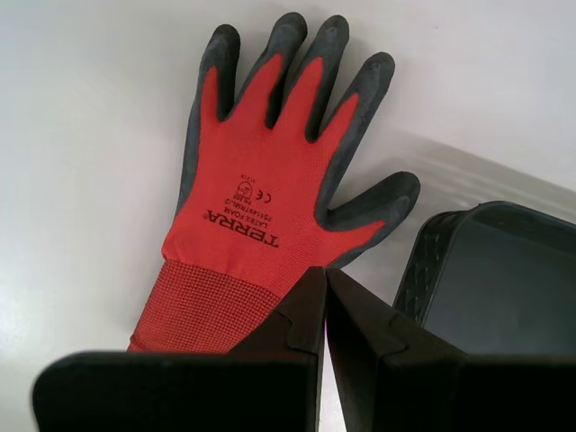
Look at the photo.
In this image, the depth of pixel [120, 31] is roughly 8.5 in.
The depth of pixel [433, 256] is 8.0 in.
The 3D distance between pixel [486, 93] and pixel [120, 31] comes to 9.4 in.
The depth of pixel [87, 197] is 8.8 in.
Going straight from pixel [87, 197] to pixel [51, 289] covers 2.6 in.
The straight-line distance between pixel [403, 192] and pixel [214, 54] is 5.4 in.
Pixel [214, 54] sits 7.9 in from the camera.
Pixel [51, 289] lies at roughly 8.9 in from the camera.
